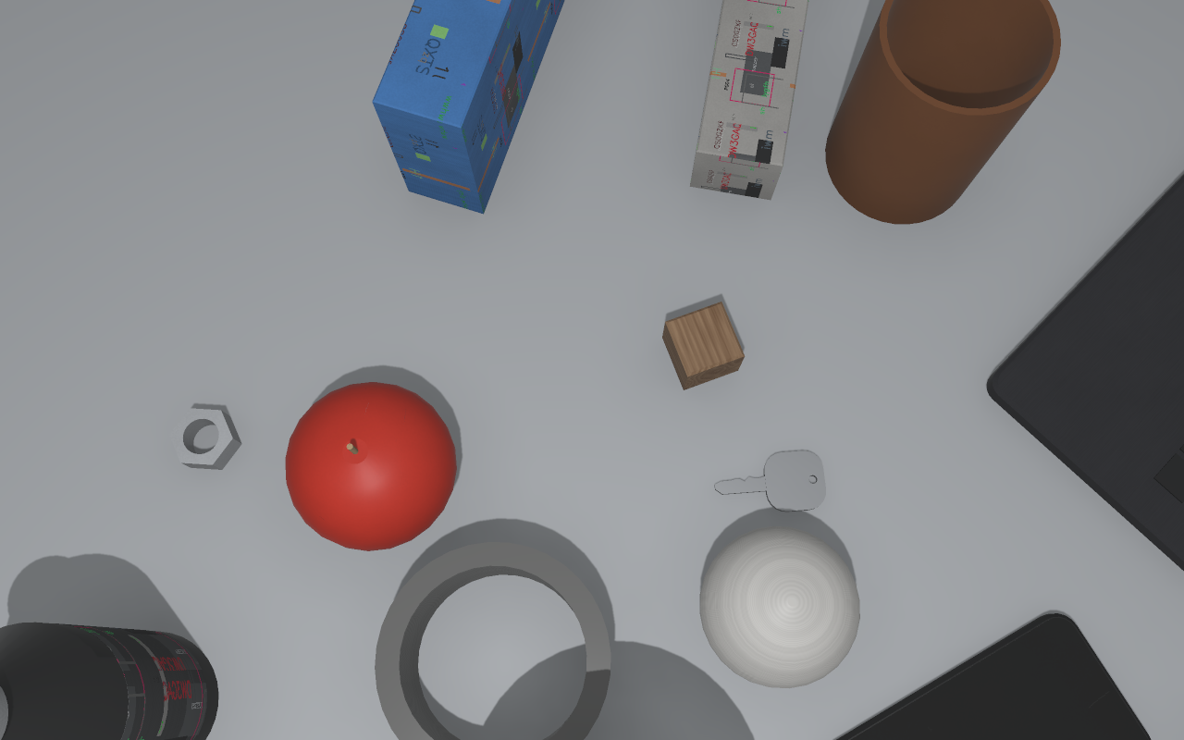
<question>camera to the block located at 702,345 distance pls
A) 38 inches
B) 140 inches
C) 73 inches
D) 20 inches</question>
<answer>D</answer>
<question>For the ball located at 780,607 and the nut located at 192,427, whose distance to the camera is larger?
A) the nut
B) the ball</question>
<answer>A</answer>
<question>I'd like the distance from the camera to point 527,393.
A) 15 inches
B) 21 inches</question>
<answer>B</answer>
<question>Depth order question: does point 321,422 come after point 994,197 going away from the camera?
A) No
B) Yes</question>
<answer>A</answer>
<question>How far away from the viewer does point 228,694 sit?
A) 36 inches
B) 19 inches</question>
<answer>B</answer>
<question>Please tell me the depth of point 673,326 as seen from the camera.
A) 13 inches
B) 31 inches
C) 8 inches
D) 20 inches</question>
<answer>D</answer>
